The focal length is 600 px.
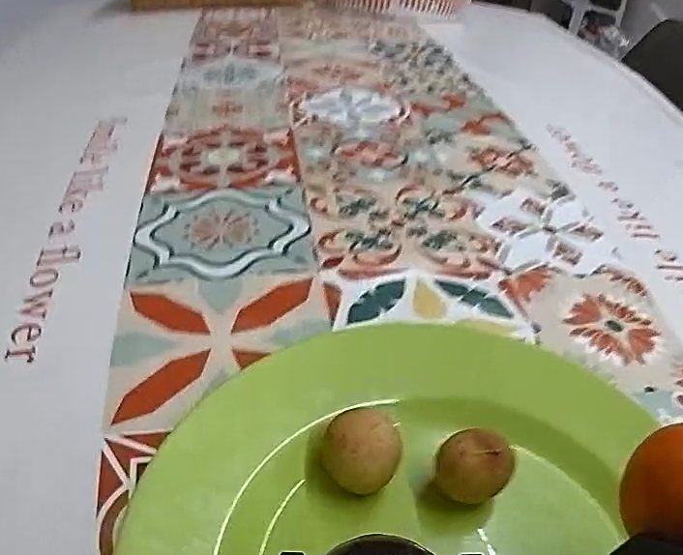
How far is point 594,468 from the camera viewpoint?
20.3 centimetres

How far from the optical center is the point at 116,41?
0.652 meters

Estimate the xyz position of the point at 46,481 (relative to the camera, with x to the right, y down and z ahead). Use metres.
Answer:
(-0.112, 0.070, 0.195)

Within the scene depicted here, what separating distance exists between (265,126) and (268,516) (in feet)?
1.071

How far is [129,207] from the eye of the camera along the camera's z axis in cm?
34.3

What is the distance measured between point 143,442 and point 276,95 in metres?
0.360

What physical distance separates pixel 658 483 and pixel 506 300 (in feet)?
0.607

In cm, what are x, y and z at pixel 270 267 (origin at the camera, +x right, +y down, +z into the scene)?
(-3.6, -0.6, 30.2)

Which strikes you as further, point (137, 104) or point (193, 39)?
point (193, 39)

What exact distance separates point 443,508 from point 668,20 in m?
0.828

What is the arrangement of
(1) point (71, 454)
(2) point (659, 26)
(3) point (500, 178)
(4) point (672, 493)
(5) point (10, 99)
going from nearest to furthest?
1. (4) point (672, 493)
2. (1) point (71, 454)
3. (3) point (500, 178)
4. (5) point (10, 99)
5. (2) point (659, 26)

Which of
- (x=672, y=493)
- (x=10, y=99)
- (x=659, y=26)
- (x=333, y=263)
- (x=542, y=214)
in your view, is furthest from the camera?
(x=659, y=26)

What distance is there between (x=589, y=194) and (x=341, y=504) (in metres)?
0.318

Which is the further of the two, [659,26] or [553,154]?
[659,26]

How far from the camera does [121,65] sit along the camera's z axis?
1.873ft

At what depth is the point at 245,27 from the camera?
69.2 cm

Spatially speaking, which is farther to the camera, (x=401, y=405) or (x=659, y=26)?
(x=659, y=26)

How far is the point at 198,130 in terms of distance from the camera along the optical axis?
1.423 ft

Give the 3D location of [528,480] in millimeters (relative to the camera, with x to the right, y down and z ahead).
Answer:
(69, 73, 202)

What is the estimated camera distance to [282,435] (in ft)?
0.659

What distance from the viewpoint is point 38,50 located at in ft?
2.128

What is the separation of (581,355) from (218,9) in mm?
729

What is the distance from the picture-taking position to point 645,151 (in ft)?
1.679
